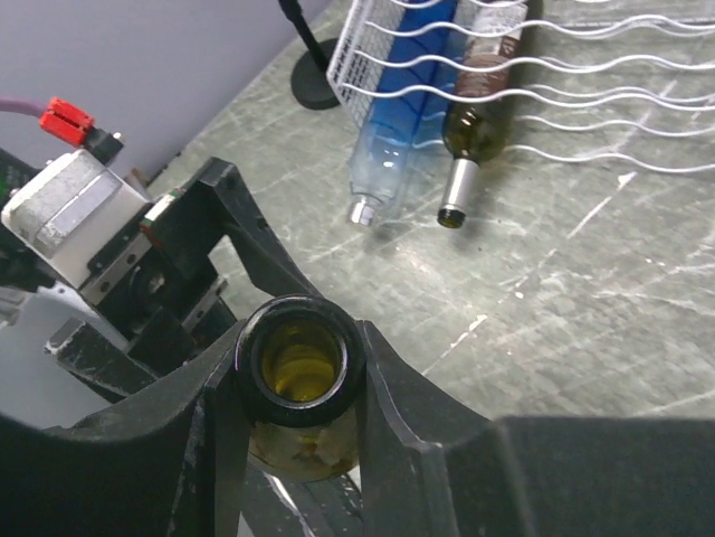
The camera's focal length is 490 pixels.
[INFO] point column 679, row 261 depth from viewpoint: 47.4 cm
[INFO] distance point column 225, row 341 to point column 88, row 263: 16.1 cm
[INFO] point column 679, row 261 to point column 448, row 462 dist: 52.3 cm
